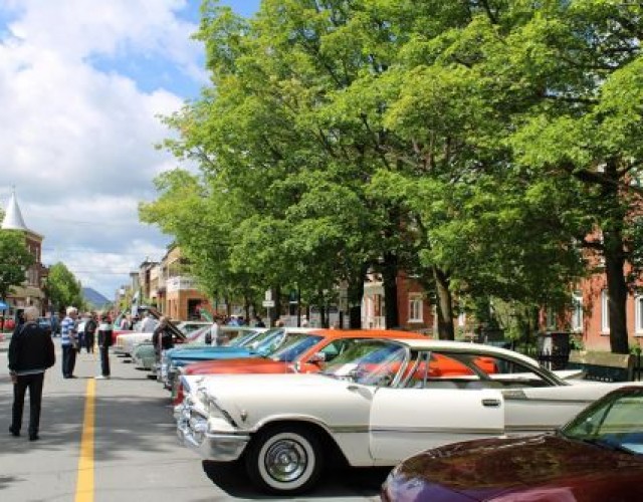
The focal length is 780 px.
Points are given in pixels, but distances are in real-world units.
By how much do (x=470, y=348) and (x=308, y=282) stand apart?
17.1 meters

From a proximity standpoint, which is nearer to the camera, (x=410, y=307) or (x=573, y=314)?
(x=573, y=314)

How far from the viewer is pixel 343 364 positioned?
27.5 feet

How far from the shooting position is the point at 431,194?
15961 mm

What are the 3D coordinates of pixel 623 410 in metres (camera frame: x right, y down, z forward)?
(2.03, 1.07, 5.24)

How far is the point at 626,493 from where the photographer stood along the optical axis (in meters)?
3.95

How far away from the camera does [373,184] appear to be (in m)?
18.8

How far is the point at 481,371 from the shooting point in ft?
25.7

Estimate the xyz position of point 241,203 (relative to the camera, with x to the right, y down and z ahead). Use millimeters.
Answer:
(-2742, -1638, 26781)

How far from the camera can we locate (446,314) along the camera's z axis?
20.4 metres

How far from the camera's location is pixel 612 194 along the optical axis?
597 inches

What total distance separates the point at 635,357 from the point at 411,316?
135 ft

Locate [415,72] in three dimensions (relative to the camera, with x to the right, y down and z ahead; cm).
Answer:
(182, -346, 1514)

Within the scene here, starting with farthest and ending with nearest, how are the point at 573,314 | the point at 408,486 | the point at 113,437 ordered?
the point at 573,314 > the point at 113,437 > the point at 408,486

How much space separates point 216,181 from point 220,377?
68.2ft

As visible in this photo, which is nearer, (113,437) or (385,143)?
(113,437)

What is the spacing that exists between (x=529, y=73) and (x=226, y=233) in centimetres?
2189

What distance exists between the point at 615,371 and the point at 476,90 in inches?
251

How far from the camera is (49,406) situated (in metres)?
13.2

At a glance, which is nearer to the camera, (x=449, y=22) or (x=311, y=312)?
(x=449, y=22)

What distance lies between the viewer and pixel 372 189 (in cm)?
1903

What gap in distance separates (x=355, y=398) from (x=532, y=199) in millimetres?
8182

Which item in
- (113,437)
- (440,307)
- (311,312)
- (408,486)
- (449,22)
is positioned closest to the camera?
(408,486)
